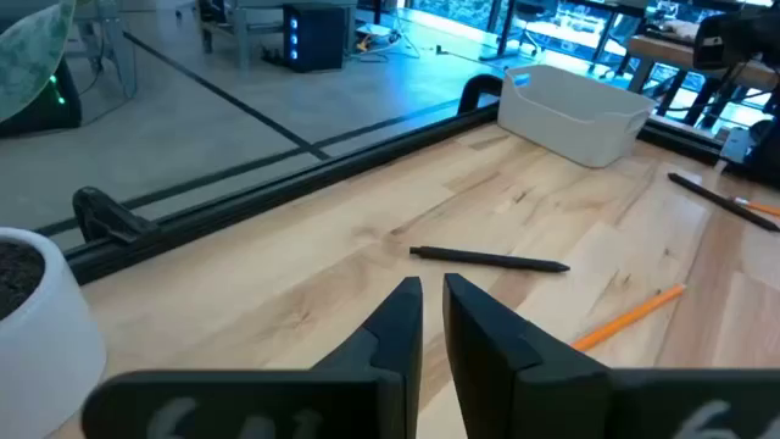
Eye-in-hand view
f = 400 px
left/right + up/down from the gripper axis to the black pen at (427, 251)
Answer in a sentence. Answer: To center the black pen at (427, 251) on the tool axis, the gripper moves 0.7 inches right and 3.4 inches down.
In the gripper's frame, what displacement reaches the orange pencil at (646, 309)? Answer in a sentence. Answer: Using the gripper's own axes, the move from the fingertips to the orange pencil at (646, 309) is 7.9 inches right, 4.9 inches down and 7.4 inches forward.
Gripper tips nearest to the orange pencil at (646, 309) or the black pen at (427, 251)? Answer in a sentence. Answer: Among the orange pencil at (646, 309) and the black pen at (427, 251), the end effector's fingertips are closer to the black pen.
